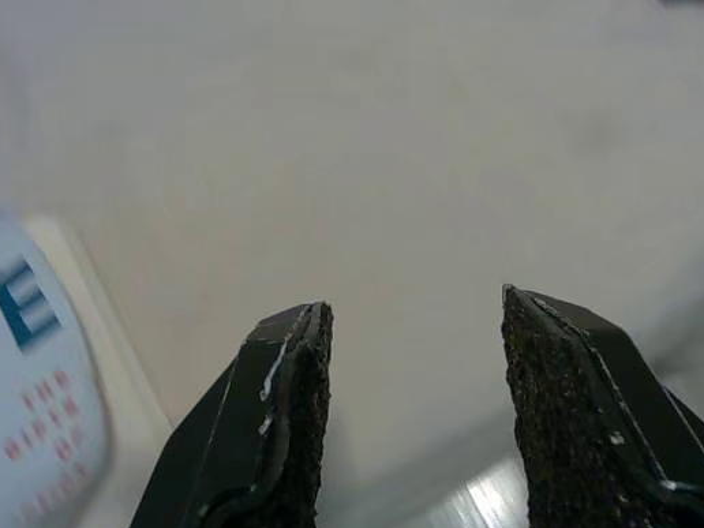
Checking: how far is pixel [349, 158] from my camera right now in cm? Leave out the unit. 32.7
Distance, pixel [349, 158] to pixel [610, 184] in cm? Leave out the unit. 15.4
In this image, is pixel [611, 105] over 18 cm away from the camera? yep
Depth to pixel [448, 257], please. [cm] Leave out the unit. 30.6
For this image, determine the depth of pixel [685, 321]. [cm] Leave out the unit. 31.6
